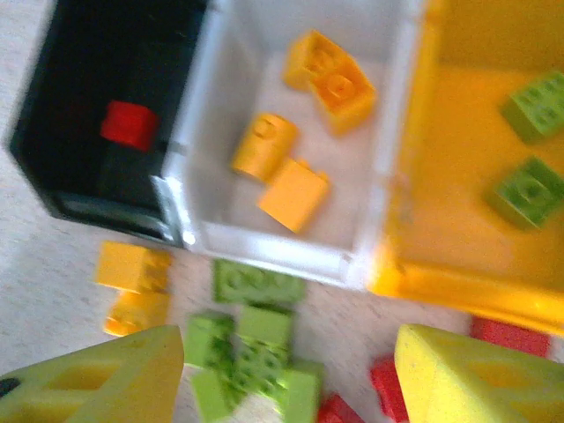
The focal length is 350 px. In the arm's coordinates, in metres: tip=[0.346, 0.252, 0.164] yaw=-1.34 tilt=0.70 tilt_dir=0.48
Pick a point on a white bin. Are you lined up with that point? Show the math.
White bin: at (274, 251)
Spot straight below the gripper: (332, 310)
Gap right in the picture ≈ -0.031 m
Gap up in the picture ≈ 0.038 m
Picture right, in the arm's axes = (cos(yaw), sin(yaw)) = (cos(-1.34), sin(-1.34)) = (0.229, -0.973)
Picture up, in the arm's axes = (-sin(yaw), cos(yaw)) = (0.973, 0.229)
Move = gap right · picture right + gap up · picture up = -0.031 · (0.229, -0.973) + 0.038 · (0.973, 0.229) = (0.030, 0.039) m
Goal = tip + move = (0.346, 0.252) + (0.030, 0.039) = (0.376, 0.291) m
Distance to move = √(0.030² + 0.039²) = 0.049 m
Lined up (within 0.02 m)? 0.049 ≥ 0.02, so no
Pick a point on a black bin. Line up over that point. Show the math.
Black bin: at (80, 88)
Spot straight below the gripper: (332, 310)
Gap right in the picture ≈ -0.178 m
Gap up in the picture ≈ 0.163 m
Picture right, in the arm's axes = (cos(yaw), sin(yaw)) = (cos(-1.34), sin(-1.34)) = (0.229, -0.973)
Picture up, in the arm's axes = (-sin(yaw), cos(yaw)) = (0.973, 0.229)
Move = gap right · picture right + gap up · picture up = -0.178 · (0.229, -0.973) + 0.163 · (0.973, 0.229) = (0.118, 0.211) m
Goal = tip + move = (0.346, 0.252) + (0.118, 0.211) = (0.464, 0.463) m
Distance to move = √(0.118² + 0.211²) = 0.242 m
Lined up already (within 0.02 m)? 0.242 ≥ 0.02, so no
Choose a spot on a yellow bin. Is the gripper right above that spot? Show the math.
Yellow bin: at (449, 176)
Spot straight below the gripper: (332, 310)
Gap right in the picture ≈ 0.083 m
Gap up in the picture ≈ 0.088 m
Picture right, in the arm's axes = (cos(yaw), sin(yaw)) = (cos(-1.34), sin(-1.34)) = (0.229, -0.973)
Picture up, in the arm's axes = (-sin(yaw), cos(yaw)) = (0.973, 0.229)
Move = gap right · picture right + gap up · picture up = 0.083 · (0.229, -0.973) + 0.088 · (0.973, 0.229) = (0.105, -0.061) m
Goal = tip + move = (0.346, 0.252) + (0.105, -0.061) = (0.451, 0.191) m
Distance to move = √(0.105² + (-0.061)²) = 0.121 m
Lined up (within 0.02 m)? 0.121 ≥ 0.02, so no
